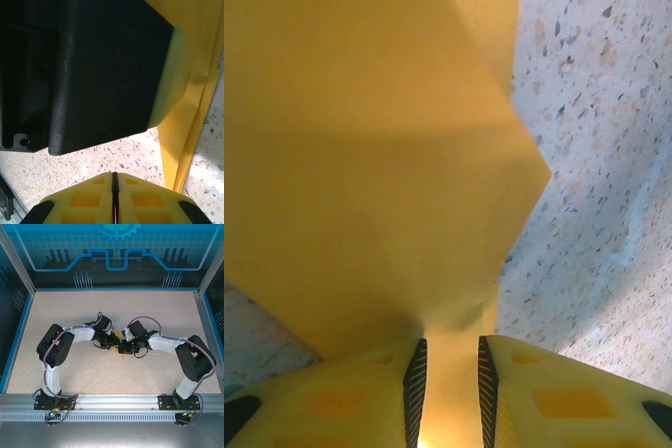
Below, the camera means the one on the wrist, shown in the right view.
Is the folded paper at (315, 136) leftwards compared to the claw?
yes
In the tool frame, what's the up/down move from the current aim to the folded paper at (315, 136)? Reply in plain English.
To line the gripper up with the folded paper at (315, 136) in its own frame, it must move 5.5cm up.
